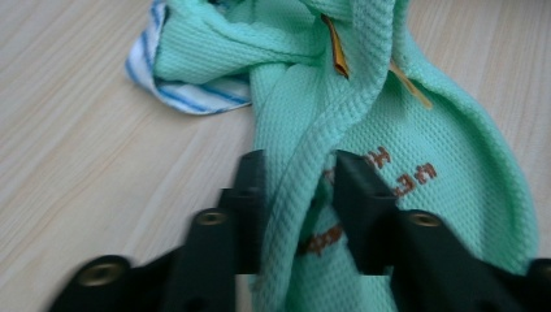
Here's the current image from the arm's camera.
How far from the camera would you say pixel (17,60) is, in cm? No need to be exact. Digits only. 16
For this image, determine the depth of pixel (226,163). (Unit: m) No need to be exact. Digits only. 0.14
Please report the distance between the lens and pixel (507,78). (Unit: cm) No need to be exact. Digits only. 15
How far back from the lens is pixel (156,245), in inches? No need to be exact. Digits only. 5
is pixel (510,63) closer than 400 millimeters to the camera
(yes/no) yes
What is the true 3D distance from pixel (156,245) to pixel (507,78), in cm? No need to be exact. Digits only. 20
